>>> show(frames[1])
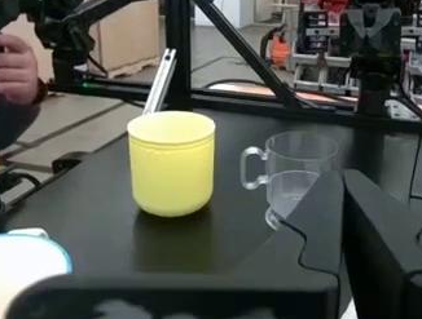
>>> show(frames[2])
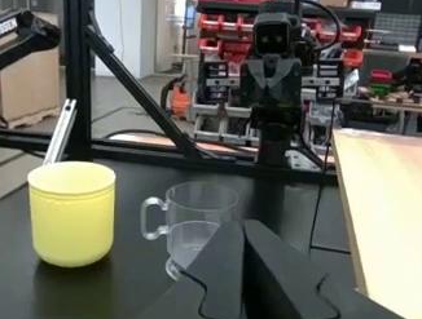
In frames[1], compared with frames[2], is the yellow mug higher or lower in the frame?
higher

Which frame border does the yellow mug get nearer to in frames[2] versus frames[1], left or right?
left

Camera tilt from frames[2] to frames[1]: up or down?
down

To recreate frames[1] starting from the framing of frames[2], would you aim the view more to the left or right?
left

